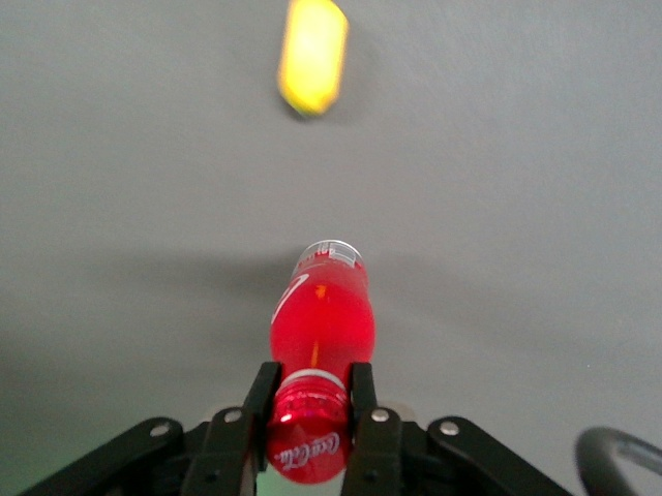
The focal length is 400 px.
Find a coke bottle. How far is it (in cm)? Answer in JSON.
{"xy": [322, 321], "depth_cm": 15.9}
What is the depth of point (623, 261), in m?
0.38
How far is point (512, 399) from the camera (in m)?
0.41
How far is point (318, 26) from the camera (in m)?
0.28
